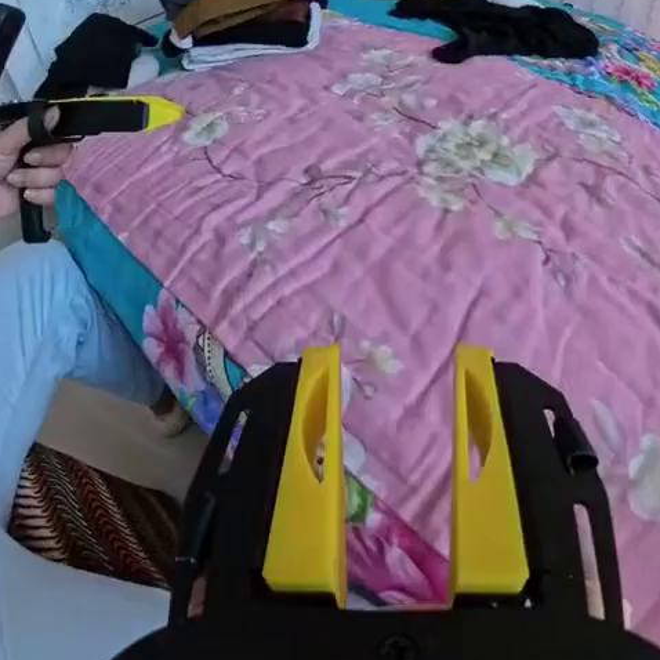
**Distance to the spot at (507, 100) exceeds distance to the spot at (478, 515) by how much (mm)? Digits only.**
553

**What's the distance from my viewpoint to the spot at (651, 610) (mm)? Digits only.**
199

**Measure the spot at (651, 610) to the spot at (637, 460), straight line. Answer in mm. Digits only.**
143

